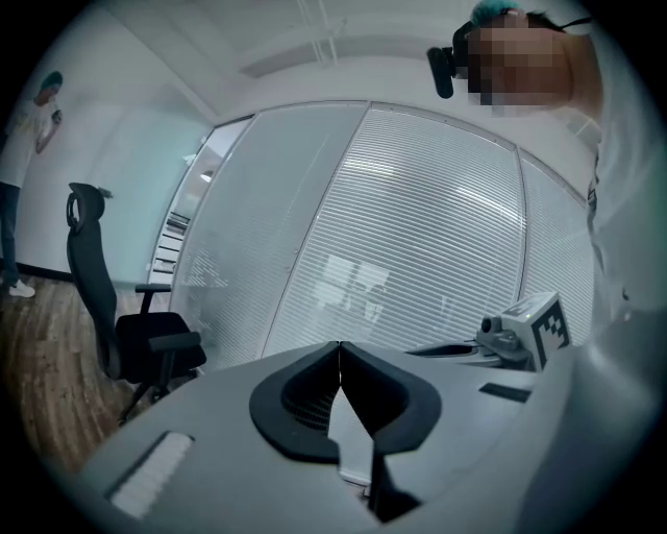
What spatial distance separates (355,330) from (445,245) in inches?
21.74

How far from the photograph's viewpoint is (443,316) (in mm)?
577

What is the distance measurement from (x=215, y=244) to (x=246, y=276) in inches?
16.37

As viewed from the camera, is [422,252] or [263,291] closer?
[422,252]

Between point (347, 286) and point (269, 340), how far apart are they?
503 millimetres

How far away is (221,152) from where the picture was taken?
5.416 ft

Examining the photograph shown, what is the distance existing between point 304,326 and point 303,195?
2.288 feet

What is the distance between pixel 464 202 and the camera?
0.622 m

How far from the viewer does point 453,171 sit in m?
0.654

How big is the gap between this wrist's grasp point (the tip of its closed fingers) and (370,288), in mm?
581

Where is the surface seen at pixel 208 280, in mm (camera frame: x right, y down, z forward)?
(-881, 103, 927)

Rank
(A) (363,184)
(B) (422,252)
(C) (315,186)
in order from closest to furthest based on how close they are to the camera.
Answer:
1. (B) (422,252)
2. (A) (363,184)
3. (C) (315,186)

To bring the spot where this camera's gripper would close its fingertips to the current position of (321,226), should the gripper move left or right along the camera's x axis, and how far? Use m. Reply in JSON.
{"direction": "left", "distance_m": 0.075}

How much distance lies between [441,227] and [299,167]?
869 millimetres

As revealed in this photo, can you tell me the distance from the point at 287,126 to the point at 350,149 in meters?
0.663

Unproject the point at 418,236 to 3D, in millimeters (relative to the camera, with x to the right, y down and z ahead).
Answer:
(377, -131, 655)

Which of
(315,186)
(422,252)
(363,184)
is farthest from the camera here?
(315,186)

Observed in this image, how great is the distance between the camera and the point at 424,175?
0.688 metres

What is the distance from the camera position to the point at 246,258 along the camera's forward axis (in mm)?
863

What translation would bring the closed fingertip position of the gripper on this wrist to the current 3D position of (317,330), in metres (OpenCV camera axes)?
(-0.089, 0.248, 0.585)

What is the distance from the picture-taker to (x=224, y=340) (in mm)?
826

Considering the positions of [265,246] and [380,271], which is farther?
[265,246]

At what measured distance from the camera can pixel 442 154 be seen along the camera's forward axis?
2.230 feet

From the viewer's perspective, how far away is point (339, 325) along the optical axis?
0.675 meters

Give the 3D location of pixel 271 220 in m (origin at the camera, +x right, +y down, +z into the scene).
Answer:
(-0.368, -0.260, 0.858)

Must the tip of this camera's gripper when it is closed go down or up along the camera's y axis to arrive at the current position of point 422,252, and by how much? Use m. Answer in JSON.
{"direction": "up", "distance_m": 0.108}

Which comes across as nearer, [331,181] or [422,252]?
[422,252]
